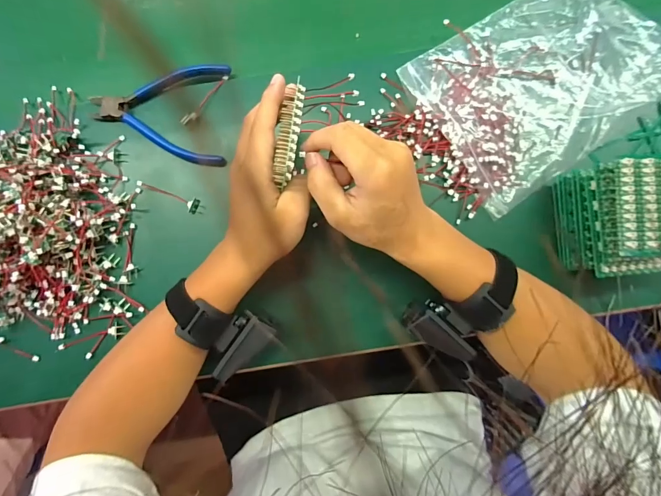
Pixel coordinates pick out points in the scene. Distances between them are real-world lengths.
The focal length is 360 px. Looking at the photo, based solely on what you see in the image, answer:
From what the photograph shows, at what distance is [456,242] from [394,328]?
0.377 feet

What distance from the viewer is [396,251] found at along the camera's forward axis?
28.8 cm

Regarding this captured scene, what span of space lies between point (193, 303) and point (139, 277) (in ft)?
0.345

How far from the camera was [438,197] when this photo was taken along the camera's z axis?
369 mm

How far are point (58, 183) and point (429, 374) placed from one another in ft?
1.589

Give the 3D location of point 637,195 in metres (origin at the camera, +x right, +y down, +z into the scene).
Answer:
(0.248, -0.043, 0.298)

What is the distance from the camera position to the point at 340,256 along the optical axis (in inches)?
14.47

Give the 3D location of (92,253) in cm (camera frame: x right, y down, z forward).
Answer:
(-23.3, 0.6, 34.1)

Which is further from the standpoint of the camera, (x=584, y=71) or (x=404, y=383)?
(x=404, y=383)

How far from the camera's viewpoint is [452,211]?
36.5 centimetres

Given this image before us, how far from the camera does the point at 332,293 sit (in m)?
0.372

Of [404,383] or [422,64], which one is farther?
[404,383]

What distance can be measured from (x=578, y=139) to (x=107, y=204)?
47.4 centimetres

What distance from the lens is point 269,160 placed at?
267 mm

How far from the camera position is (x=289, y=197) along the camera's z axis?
281mm

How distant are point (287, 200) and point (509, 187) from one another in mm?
233

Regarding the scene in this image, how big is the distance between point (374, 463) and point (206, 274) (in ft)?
1.062

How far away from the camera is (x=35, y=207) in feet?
1.003

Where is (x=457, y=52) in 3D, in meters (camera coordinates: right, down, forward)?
(0.123, -0.191, 0.352)

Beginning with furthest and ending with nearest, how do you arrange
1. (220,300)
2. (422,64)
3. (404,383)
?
(404,383), (422,64), (220,300)

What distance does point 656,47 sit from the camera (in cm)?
36.8

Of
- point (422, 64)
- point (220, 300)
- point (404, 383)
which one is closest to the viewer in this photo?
point (220, 300)

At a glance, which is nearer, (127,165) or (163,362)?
(163,362)
